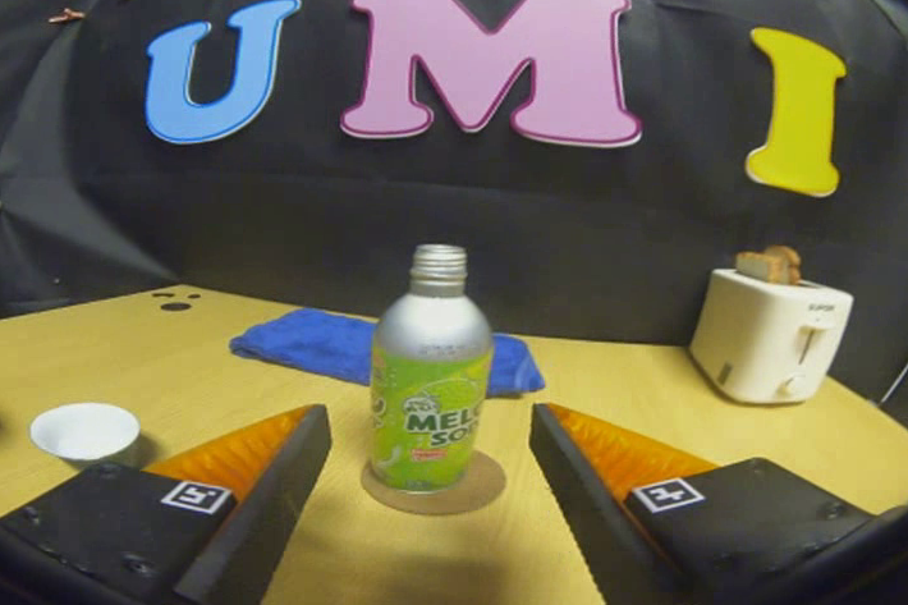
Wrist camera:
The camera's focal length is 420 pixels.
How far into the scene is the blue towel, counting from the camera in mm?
Along the camera's viewing axis, the blue towel is 458 millimeters out.

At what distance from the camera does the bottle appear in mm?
The bottle sits 201 millimeters from the camera.

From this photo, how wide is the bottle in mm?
To grasp the bottle, the gripper must open about 60 millimeters.

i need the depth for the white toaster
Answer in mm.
Seen from the camera, the white toaster lies at a depth of 309 millimeters.

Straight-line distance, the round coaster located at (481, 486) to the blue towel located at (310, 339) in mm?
The direct distance between the round coaster located at (481, 486) and the blue towel located at (310, 339) works out to 283 millimeters.

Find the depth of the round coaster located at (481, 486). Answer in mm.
From the lens, the round coaster located at (481, 486) is about 239 millimeters away.

